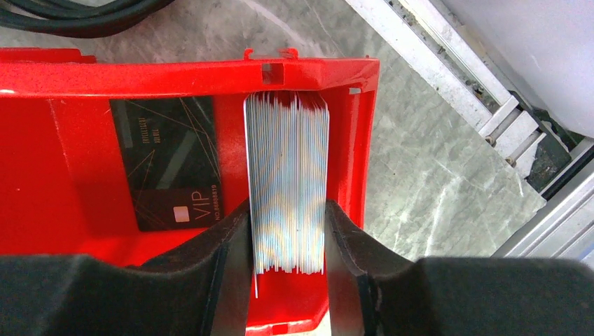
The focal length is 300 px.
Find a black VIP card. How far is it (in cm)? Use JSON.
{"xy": [164, 126], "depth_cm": 16.8}
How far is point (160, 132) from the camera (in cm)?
16.9
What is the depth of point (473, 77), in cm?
21.5
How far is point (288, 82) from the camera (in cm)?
9.7
